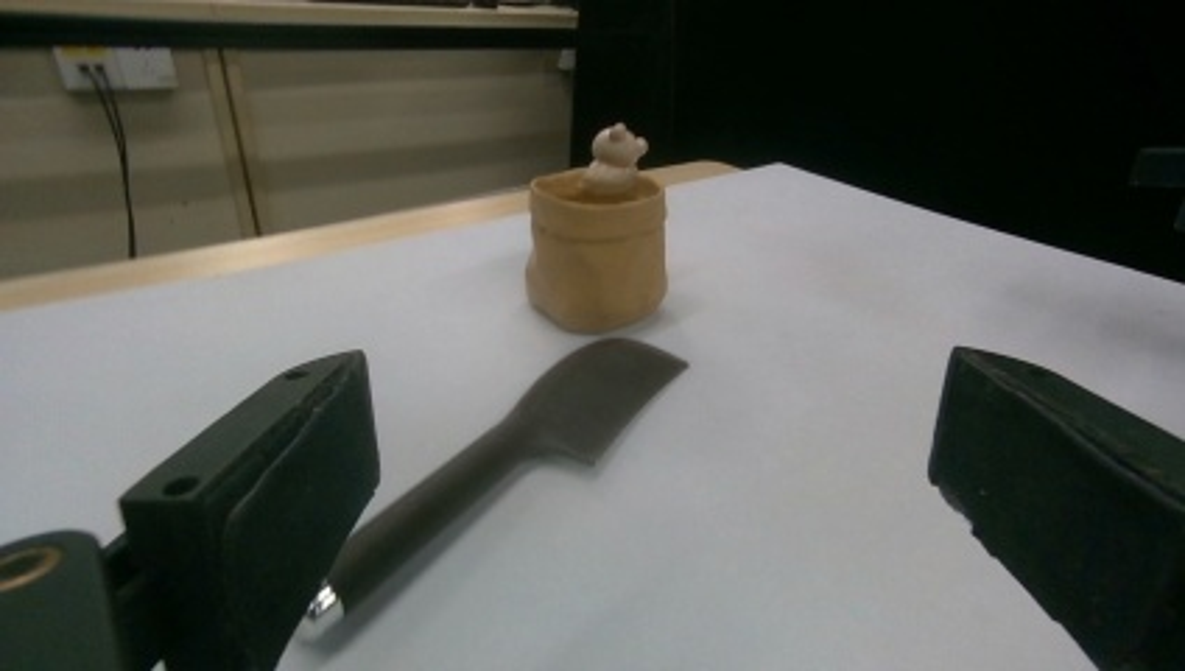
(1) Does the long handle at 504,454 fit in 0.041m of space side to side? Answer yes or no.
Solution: yes
